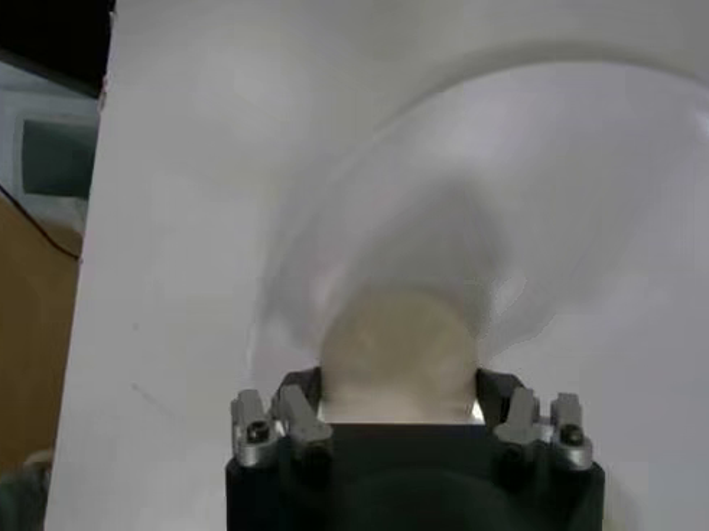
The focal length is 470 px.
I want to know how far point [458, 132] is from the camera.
The z-distance from the camera to point [458, 132] is 0.235 m.
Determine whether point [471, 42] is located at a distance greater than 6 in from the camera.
yes
